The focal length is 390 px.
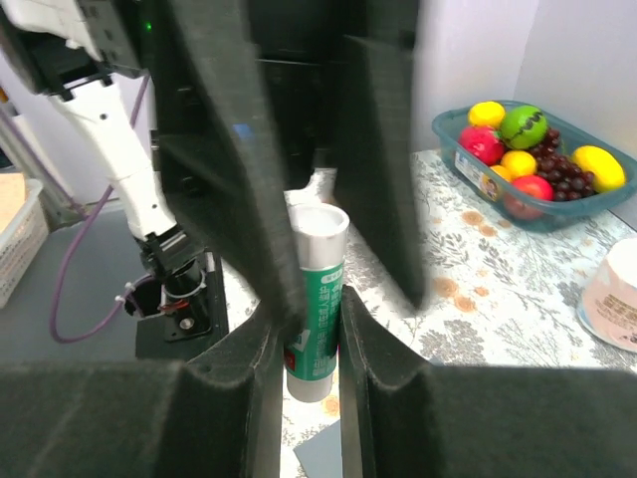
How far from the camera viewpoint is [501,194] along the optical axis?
68.6 cm

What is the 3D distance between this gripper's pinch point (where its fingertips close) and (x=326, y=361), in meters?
0.027

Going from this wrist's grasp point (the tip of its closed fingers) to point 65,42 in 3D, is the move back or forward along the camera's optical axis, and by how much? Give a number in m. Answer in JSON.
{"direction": "forward", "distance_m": 0.243}

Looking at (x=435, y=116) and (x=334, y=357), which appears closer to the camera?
(x=334, y=357)

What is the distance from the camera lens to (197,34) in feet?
0.302

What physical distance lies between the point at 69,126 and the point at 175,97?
2.464ft

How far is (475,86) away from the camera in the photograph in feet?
2.873

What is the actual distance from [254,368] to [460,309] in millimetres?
555

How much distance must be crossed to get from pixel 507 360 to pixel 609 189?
36.9 centimetres

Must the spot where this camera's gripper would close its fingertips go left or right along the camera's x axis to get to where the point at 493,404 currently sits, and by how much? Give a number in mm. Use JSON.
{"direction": "right", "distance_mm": 16}

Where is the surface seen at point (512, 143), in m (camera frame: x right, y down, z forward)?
(0.368, -0.190, 0.741)

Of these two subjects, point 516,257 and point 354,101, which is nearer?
point 354,101

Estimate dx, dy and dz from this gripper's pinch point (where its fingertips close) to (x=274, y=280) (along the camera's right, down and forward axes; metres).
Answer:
(-0.009, -0.011, -0.061)

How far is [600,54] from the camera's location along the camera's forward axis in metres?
0.695

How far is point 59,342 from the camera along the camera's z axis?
1.869 feet

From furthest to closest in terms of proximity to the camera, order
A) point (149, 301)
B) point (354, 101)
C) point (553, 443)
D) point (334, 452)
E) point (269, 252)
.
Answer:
point (149, 301)
point (334, 452)
point (354, 101)
point (269, 252)
point (553, 443)

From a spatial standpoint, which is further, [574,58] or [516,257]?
[574,58]

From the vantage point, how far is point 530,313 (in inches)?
22.18

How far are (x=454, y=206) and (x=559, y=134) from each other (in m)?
0.255

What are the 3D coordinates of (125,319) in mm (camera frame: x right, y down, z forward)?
(-301, 118, 606)

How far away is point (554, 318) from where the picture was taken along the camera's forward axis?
55.5cm

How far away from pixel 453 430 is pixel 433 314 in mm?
572

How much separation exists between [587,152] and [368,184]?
741 millimetres

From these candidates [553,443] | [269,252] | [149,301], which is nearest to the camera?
[553,443]

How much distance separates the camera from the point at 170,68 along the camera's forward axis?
11.3cm

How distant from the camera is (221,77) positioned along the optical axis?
3.64 inches

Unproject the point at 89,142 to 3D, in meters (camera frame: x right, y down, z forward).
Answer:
(-0.264, -0.116, 0.445)
